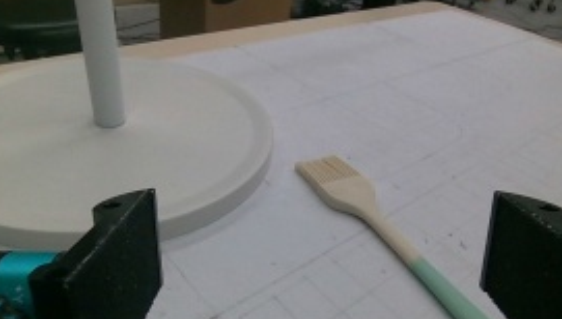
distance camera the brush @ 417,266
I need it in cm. The brush @ 417,266 is at a depth of 22.0 centimetres.
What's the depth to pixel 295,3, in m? In this image, the depth of pixel 295,3 is roughly 2.621 metres.
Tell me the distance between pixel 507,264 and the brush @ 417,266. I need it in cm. The brush @ 417,266 lies at a distance from pixel 507,264 of about 13.2 centimetres.
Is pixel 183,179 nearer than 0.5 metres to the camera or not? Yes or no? yes
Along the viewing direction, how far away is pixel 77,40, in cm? The camera is separated from pixel 77,40 by 105.9 centimetres.
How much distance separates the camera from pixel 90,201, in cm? The camera is separated from pixel 90,201 by 21.7 centimetres.
